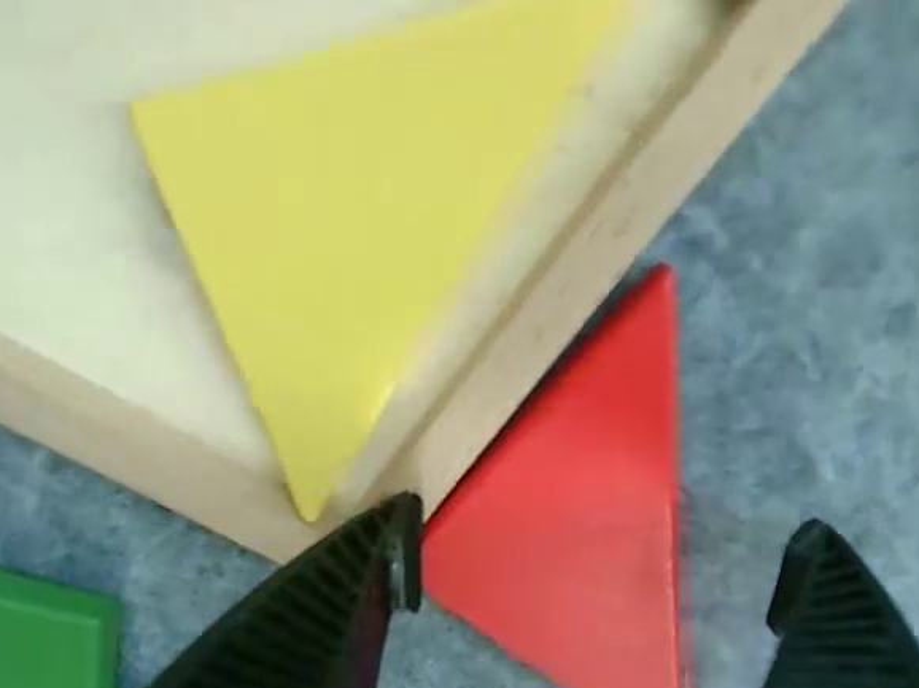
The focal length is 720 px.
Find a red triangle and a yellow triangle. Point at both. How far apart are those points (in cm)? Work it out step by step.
Red triangle: at (549, 548), depth ≈ 11.3 cm
Yellow triangle: at (337, 181), depth ≈ 9.6 cm
Offset in the image plane ≈ 6.1 cm
Depth offset = 11.3 - 9.6 = 1.7 cm
Total distance = √(offset in the image plane² + depth offset²) = √(6.1² + 1.7²) = 6.3 cm
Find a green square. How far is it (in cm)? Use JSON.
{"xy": [31, 642], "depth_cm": 13.0}
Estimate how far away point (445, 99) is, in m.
0.09
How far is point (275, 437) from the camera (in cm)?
11.1
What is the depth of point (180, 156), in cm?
9.5
